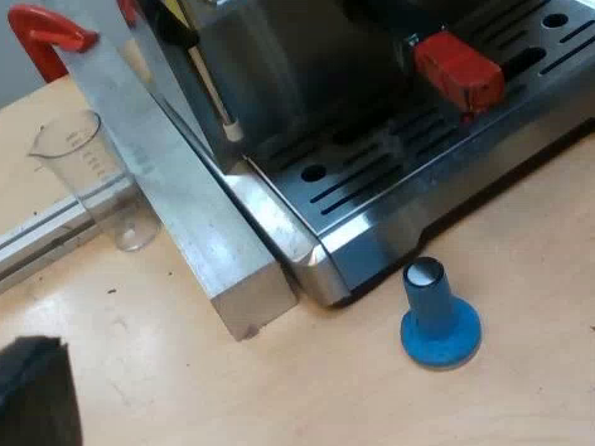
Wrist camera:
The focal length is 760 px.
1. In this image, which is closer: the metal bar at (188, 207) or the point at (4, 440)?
the point at (4, 440)
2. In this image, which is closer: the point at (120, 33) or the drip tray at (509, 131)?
the drip tray at (509, 131)
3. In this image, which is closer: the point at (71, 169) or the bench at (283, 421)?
the bench at (283, 421)
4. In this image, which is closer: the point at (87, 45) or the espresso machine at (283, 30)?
the espresso machine at (283, 30)
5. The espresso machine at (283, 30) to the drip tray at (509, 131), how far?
172mm
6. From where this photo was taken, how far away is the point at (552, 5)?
587mm
